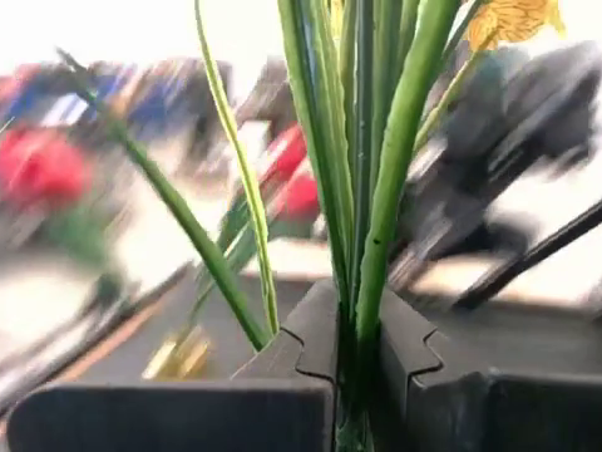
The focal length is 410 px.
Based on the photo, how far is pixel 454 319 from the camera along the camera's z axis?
574 millimetres

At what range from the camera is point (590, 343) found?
0.516 metres

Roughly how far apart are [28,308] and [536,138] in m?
2.651

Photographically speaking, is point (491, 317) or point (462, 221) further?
point (491, 317)

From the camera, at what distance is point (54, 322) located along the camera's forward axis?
2.163 meters

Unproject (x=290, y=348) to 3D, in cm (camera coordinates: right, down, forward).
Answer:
(-0.2, 2.0, 6.7)

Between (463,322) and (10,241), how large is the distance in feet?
11.169

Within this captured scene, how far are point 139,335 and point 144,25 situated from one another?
9.926ft

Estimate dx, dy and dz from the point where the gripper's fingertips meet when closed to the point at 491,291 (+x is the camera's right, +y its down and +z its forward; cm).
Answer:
(28.0, 8.1, 50.6)

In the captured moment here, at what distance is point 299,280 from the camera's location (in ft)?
2.248

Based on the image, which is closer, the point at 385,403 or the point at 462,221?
the point at 385,403

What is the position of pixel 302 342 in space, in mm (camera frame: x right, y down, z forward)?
(0, 20, 69)

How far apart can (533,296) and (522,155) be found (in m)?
0.319

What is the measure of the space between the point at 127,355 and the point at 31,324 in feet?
6.690

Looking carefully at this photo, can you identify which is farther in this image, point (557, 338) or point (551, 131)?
point (557, 338)

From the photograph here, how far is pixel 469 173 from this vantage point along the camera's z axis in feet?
1.297

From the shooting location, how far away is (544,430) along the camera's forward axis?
0.115ft

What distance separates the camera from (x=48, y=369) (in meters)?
0.487

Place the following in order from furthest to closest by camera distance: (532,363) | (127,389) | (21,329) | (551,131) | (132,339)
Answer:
(21,329) > (132,339) > (532,363) > (551,131) > (127,389)

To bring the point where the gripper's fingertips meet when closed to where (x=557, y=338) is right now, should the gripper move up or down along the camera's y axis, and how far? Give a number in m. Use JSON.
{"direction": "down", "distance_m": 0.129}

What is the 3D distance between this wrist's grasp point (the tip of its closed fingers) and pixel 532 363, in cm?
48.6

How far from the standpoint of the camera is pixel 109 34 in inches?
114.69

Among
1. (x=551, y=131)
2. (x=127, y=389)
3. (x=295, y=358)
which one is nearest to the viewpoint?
(x=127, y=389)

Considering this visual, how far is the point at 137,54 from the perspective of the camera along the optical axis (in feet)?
9.847

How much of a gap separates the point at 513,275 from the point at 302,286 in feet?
1.071

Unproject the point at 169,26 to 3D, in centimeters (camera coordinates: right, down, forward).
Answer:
(-96.5, -146.6, 301.3)

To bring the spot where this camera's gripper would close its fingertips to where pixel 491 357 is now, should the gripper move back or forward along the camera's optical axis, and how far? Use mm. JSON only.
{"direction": "forward", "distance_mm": 389}
